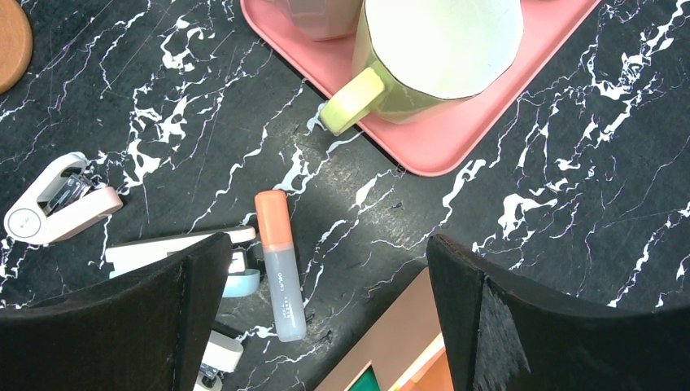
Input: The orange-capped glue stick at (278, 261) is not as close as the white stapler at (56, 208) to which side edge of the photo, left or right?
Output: left
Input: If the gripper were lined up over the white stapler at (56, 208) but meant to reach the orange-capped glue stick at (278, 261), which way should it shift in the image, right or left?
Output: right
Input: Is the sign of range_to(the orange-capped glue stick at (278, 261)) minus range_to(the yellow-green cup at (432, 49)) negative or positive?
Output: positive
